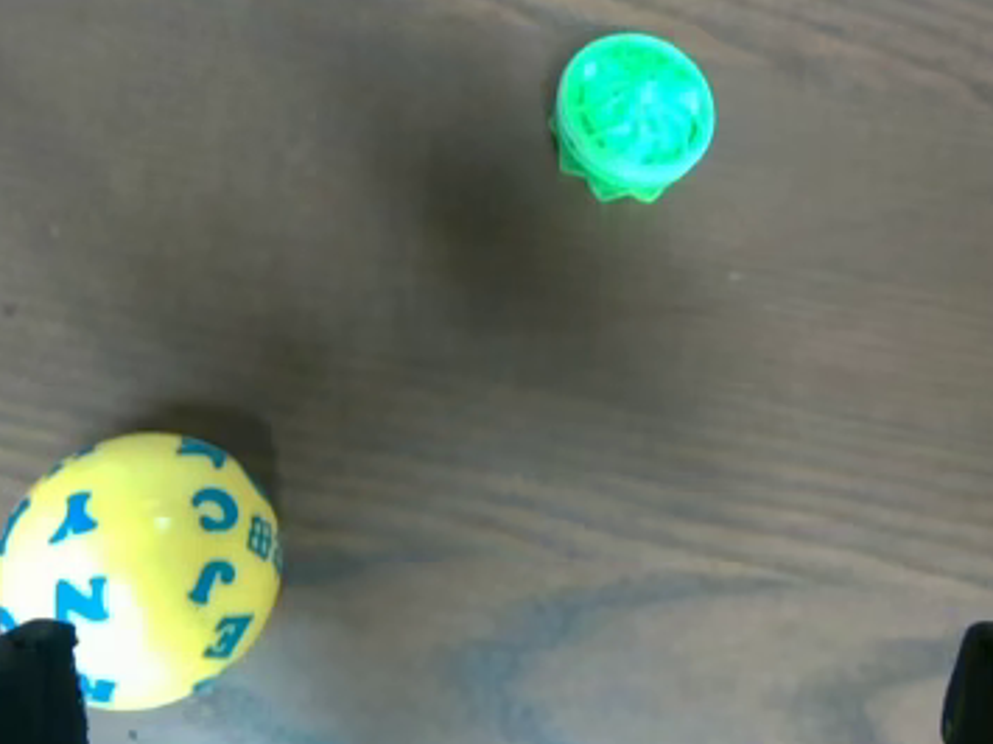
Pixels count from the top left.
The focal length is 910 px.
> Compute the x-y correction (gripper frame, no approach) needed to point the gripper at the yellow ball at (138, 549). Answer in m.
Left by 0.08 m, then down by 0.05 m
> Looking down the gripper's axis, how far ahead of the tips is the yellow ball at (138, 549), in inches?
About 3 in
